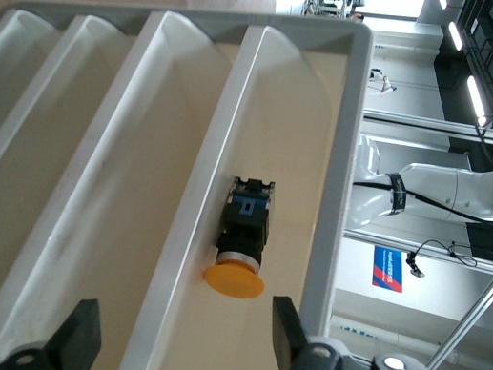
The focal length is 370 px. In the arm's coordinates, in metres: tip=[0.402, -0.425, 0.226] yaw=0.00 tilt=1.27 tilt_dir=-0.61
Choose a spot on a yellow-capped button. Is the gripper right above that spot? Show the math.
Yellow-capped button: pixel (232, 277)
Spot straight below the gripper: (53, 266)
Offset right in the image: about 0.052 m
Offset up in the image: about -0.040 m
Image right, in the arm's axes = (cos(yaw), sin(yaw)) = (cos(0.00), sin(0.00)) = (1.000, 0.000)
Image up, in the arm's axes = (-sin(yaw), cos(yaw)) = (0.000, 1.000)
Move = offset right * image right + offset up * image up = 0.052 * (1.000, 0.000) + (-0.040) * (0.000, 1.000) = (0.052, -0.040) m
New position = tip + move = (0.402, -0.425) + (0.052, -0.040) = (0.454, -0.465) m
Distance to move = sqrt(0.052^2 + (-0.040)^2) = 0.066 m
Lined up (within 0.02 m)? 0.066 >= 0.02, so no
